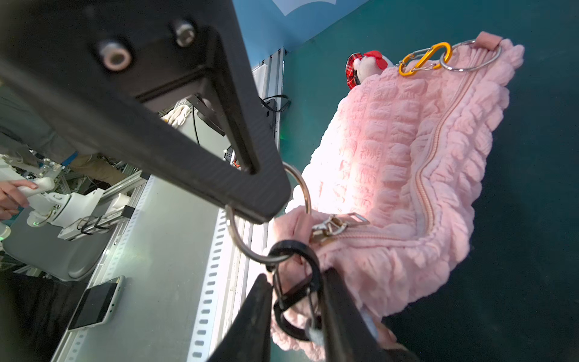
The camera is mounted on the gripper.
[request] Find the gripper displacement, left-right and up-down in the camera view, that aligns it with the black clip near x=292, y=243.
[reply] 0.3 centimetres left and 2.6 centimetres up.
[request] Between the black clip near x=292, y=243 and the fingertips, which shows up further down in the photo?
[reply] The fingertips.
